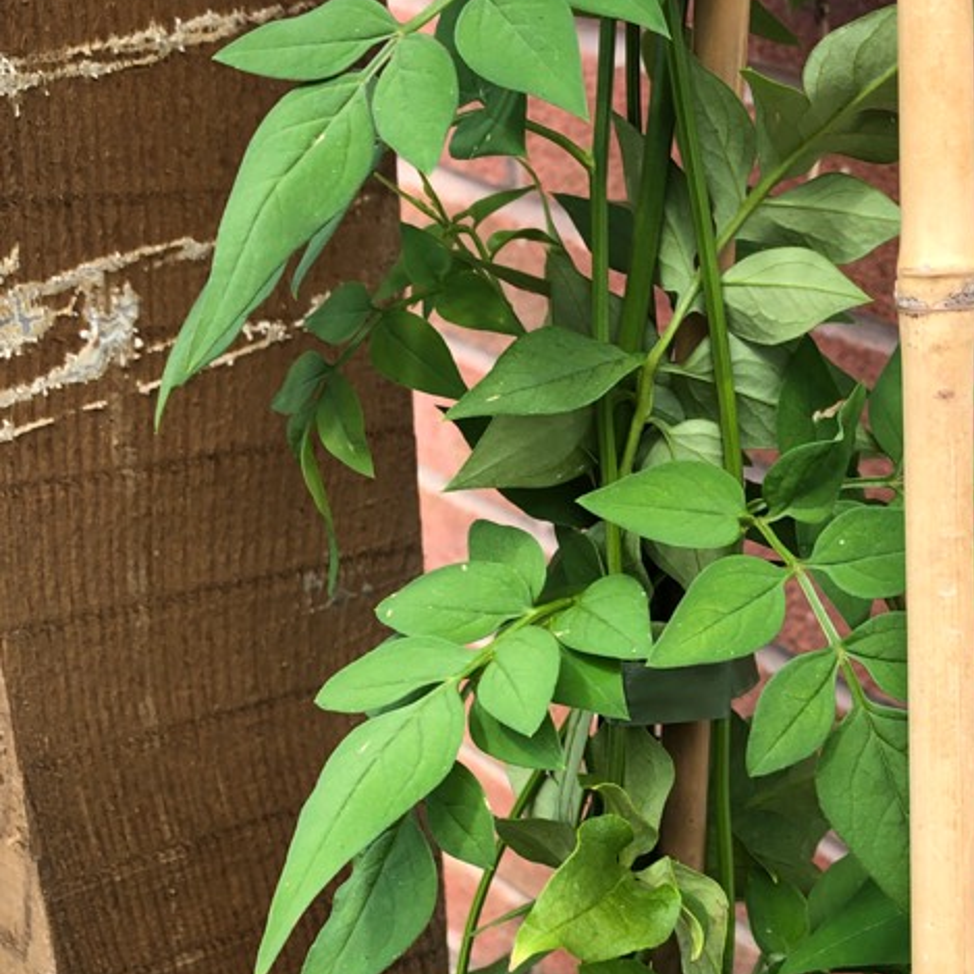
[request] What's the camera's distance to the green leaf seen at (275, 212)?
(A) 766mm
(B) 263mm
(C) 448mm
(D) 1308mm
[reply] C
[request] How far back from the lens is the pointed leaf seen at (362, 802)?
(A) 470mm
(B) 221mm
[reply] A
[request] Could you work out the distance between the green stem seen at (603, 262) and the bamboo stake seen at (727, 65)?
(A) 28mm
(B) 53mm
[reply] B
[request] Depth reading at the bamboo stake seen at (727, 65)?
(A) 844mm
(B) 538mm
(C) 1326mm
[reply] B
